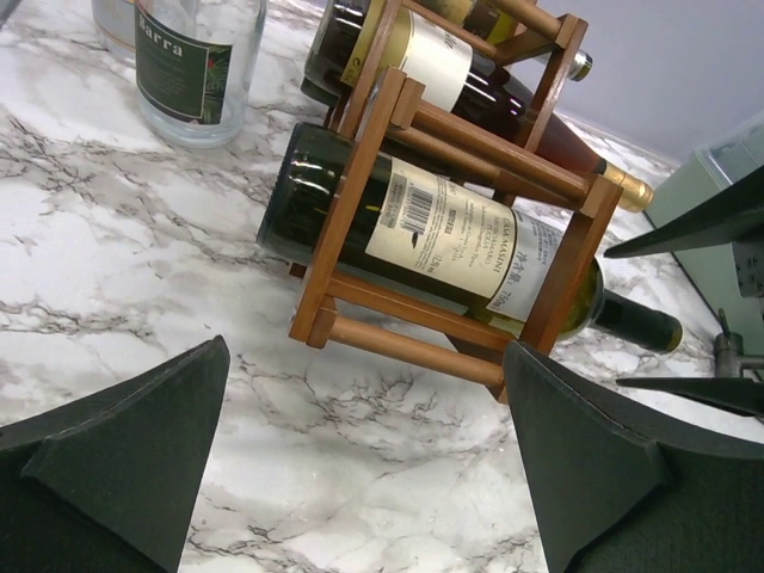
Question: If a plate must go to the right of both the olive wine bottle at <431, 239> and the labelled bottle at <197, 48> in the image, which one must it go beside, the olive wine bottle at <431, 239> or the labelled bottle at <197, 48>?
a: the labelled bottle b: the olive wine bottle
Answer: b

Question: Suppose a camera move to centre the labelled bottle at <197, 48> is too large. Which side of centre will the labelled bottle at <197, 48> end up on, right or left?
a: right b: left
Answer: a

